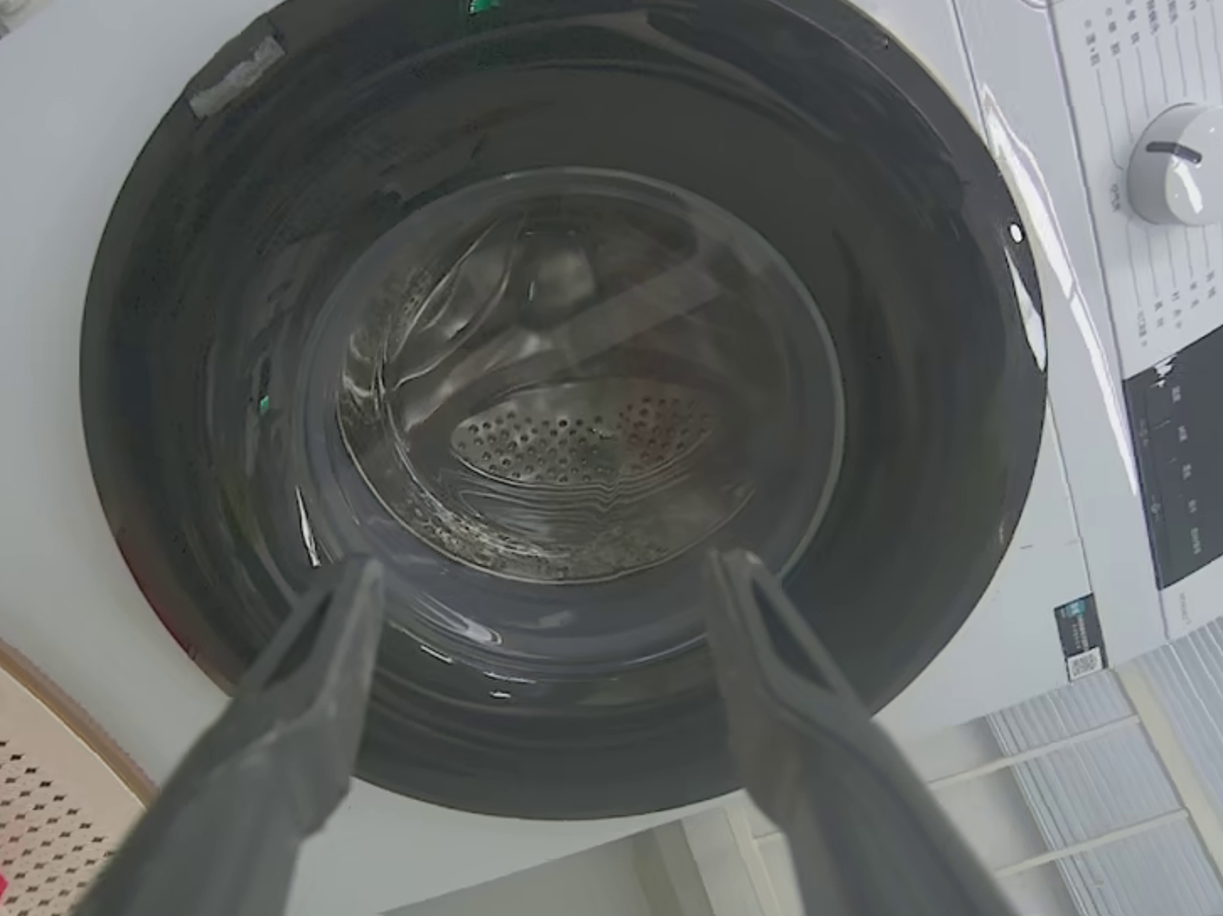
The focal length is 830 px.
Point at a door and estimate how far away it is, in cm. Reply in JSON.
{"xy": [565, 367], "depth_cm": 49.2}
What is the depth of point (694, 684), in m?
0.520
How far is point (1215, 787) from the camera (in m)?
1.627
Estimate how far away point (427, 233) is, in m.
0.424
